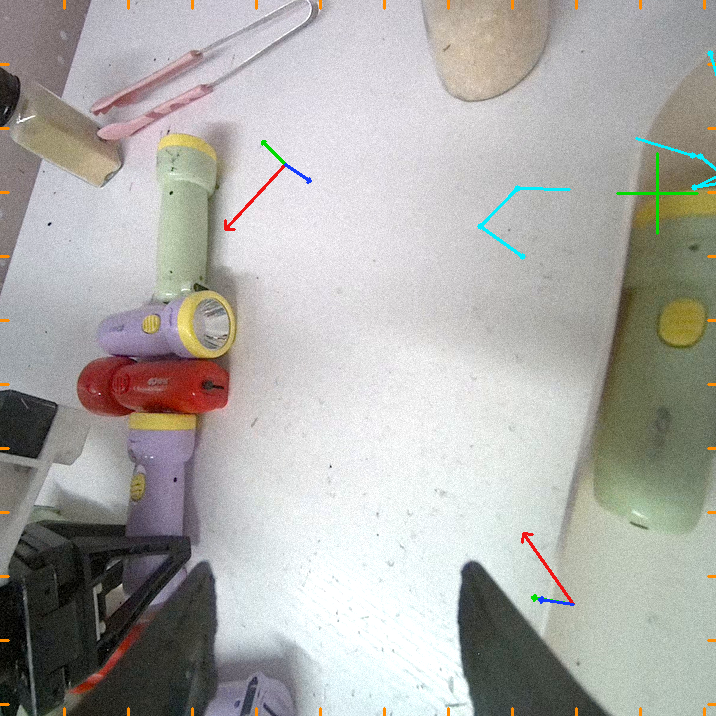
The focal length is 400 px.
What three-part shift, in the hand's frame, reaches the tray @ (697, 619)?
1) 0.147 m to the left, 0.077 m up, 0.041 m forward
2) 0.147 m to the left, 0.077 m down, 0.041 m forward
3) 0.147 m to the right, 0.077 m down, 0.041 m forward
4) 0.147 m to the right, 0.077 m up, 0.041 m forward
3)
